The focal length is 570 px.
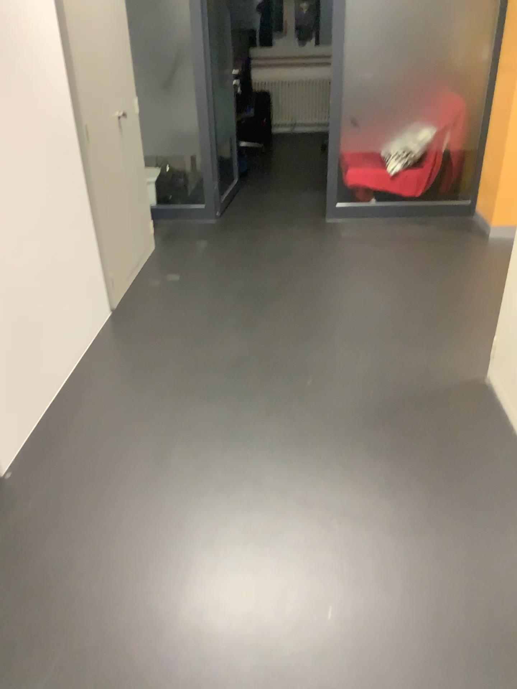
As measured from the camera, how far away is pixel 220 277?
368 centimetres

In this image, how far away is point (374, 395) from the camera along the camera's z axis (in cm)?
247

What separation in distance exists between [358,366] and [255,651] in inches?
58.1

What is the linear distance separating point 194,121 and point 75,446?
2.94m

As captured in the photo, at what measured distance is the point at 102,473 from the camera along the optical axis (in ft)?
6.82

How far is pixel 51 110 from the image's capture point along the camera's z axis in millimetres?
2461

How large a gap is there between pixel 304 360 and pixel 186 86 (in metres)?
2.55

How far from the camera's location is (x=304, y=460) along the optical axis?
211 cm

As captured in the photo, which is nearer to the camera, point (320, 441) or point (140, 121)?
point (320, 441)

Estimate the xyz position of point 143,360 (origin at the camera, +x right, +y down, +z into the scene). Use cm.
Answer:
(-56, 12, 278)

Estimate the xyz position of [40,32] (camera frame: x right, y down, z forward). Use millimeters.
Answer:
(-897, -1260, 2348)

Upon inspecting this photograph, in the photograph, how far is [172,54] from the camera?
4152mm

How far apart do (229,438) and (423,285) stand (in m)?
1.83

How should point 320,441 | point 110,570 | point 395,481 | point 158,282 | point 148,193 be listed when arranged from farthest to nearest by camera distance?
1. point 148,193
2. point 158,282
3. point 320,441
4. point 395,481
5. point 110,570

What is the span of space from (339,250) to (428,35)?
62.4 inches

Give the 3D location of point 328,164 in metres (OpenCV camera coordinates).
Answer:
(0.57, -1.38, 4.52)

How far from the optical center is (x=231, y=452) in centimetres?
217

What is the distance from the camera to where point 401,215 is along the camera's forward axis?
4582 millimetres

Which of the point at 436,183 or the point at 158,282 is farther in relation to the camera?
the point at 436,183

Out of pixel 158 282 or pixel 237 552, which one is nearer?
pixel 237 552

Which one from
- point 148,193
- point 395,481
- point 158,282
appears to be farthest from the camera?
point 148,193

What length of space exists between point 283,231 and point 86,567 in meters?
3.26

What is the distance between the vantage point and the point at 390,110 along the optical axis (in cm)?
419
